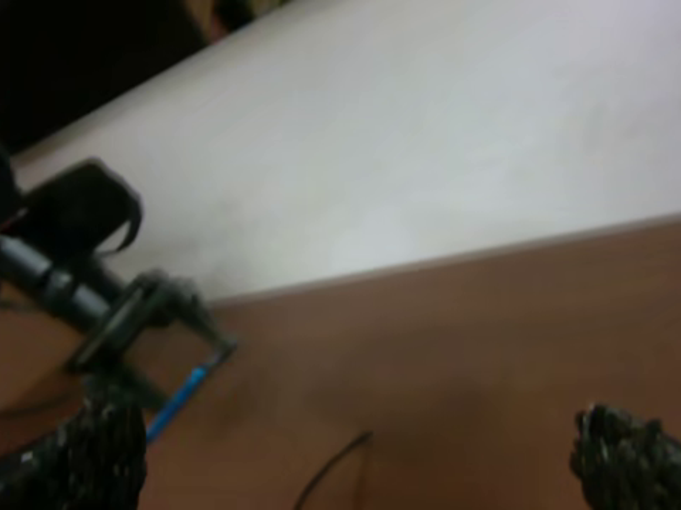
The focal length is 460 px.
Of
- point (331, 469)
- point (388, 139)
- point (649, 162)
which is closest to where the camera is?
point (331, 469)

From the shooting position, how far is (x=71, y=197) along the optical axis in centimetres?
41.6

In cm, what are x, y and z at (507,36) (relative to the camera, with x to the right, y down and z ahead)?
(18.3, -24.0, 49.0)

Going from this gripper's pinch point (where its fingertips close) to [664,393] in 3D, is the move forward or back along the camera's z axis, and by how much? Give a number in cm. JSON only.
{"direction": "forward", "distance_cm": 25.0}

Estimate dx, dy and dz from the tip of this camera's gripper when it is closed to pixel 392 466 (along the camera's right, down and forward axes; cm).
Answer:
(4.0, 15.1, 30.6)

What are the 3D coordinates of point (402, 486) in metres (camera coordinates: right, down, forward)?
(0.052, 0.193, 0.379)

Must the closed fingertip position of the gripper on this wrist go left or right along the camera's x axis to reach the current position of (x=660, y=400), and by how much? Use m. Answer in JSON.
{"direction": "right", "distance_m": 0.243}

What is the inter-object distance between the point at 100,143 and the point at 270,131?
0.34 meters

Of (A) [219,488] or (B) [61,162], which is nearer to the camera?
(A) [219,488]

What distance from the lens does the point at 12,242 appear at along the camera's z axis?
384 millimetres

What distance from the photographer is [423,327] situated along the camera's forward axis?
0.55 metres

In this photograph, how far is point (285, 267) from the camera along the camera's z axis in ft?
2.62

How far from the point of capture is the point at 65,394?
0.83m

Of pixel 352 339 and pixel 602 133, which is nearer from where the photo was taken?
pixel 602 133

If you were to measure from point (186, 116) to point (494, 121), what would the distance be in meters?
0.45

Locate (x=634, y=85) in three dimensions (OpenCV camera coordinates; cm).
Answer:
(31.5, -18.1, 46.8)

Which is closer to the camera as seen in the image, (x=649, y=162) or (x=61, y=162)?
(x=649, y=162)

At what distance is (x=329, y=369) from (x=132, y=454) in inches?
18.94

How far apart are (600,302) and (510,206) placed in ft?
0.60

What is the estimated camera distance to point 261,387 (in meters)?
0.59

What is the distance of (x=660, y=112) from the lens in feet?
1.55

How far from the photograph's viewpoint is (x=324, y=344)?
2.020 ft

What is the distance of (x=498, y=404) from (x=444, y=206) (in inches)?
11.81

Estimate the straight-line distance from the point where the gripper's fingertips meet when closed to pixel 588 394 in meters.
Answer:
0.35

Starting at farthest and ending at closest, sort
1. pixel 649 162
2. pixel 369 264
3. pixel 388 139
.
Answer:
1. pixel 369 264
2. pixel 388 139
3. pixel 649 162

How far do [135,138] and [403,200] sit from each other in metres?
0.45

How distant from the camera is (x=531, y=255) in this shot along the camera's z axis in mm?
584
